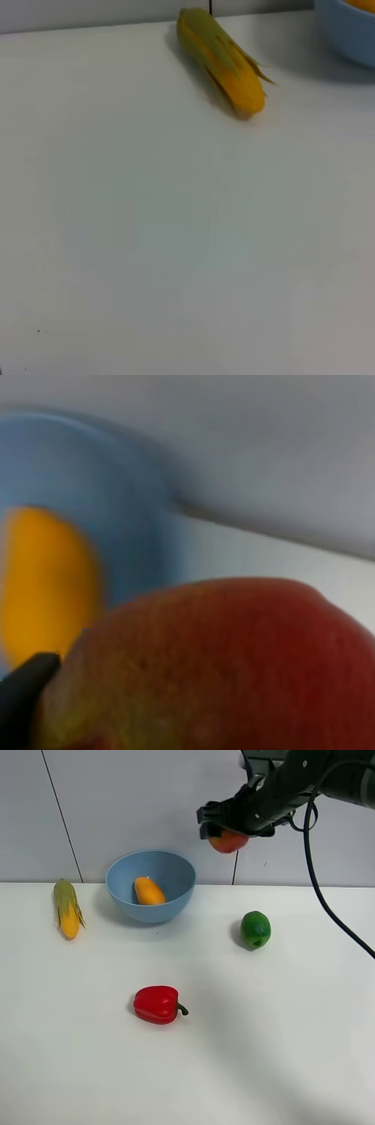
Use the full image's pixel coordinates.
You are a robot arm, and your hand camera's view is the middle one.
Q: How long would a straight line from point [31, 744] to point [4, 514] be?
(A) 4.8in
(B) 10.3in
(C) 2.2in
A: B
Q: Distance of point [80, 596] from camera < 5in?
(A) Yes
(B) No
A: B
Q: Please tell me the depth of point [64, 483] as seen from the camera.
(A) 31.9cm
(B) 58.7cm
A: A
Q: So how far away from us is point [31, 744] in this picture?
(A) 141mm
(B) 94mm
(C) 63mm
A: B
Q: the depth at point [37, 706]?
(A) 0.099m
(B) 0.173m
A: A
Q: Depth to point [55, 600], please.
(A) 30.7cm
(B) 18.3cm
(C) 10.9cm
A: A
